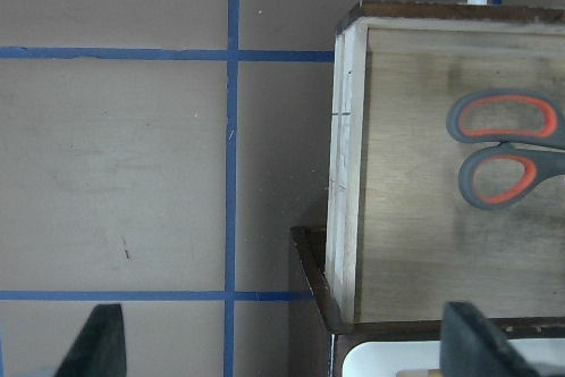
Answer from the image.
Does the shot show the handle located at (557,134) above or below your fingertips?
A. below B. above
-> B
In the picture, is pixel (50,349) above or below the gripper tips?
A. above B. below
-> B
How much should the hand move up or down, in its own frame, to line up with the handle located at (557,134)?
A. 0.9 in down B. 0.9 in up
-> B
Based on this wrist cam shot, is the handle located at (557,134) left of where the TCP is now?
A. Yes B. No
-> B
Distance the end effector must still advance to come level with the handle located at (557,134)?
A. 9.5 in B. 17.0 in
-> A
